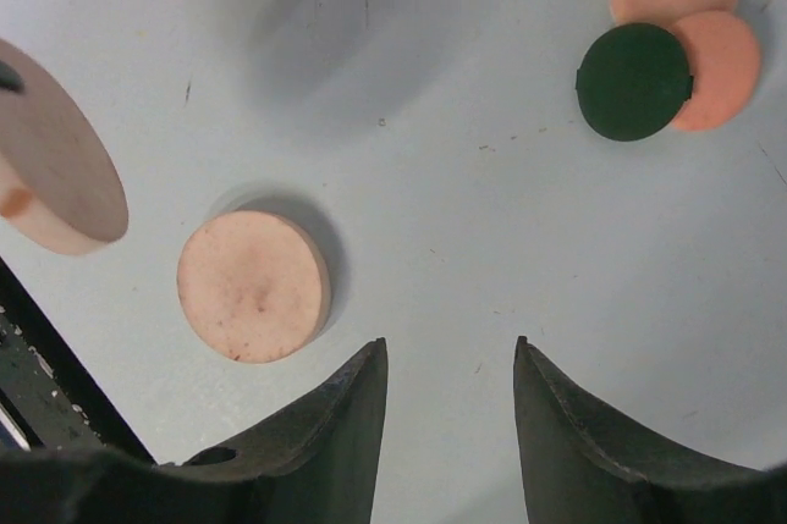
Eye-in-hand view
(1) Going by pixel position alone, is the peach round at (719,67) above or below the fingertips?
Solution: above
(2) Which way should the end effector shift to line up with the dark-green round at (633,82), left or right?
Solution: right
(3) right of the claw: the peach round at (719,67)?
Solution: yes
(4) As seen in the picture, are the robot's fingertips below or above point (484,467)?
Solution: above
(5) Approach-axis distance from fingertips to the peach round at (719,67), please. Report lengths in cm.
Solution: 15.3 cm
